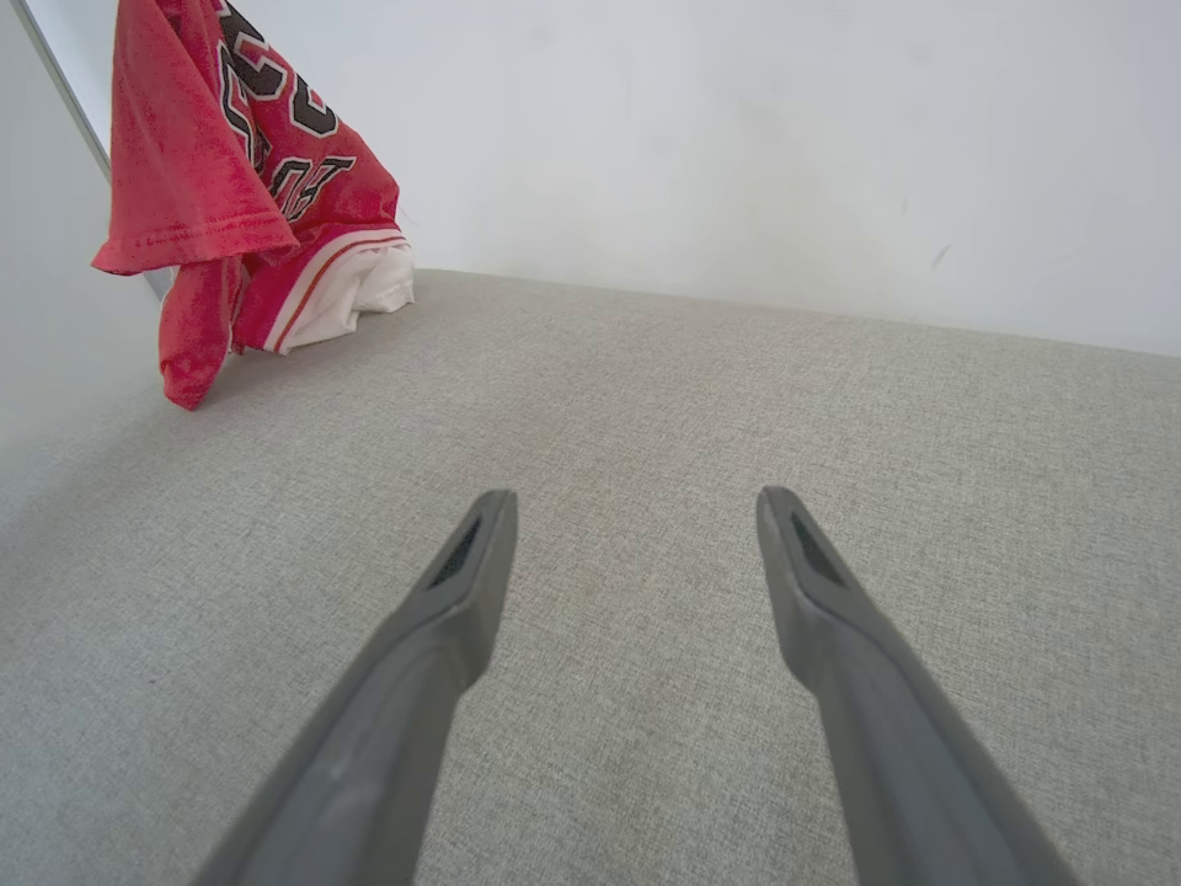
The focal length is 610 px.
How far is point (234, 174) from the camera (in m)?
0.301
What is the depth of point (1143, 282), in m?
0.425
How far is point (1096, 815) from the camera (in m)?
0.150
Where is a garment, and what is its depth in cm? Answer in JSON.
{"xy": [239, 161], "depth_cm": 30.1}
